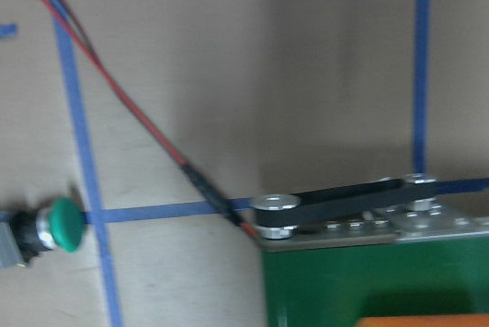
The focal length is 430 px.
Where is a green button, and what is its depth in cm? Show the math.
Location: (65, 219)
Edges: (67, 198), (67, 250)
Size in pixels = 250 - 198 = 52 px
Physical size ≈ 3.6 cm
Depth = focal length · physical size / size in pixels = 430 · 3.6 / 52 = 29.8 cm
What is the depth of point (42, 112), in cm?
29.5
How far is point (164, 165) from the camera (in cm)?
30.6
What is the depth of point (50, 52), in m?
0.285
